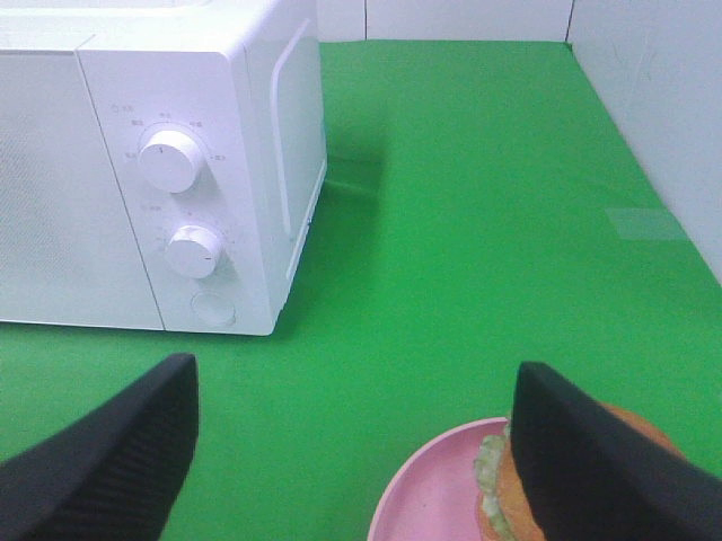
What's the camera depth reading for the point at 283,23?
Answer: 435 mm
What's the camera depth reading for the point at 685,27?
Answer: 596 mm
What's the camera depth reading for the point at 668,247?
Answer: 571 mm
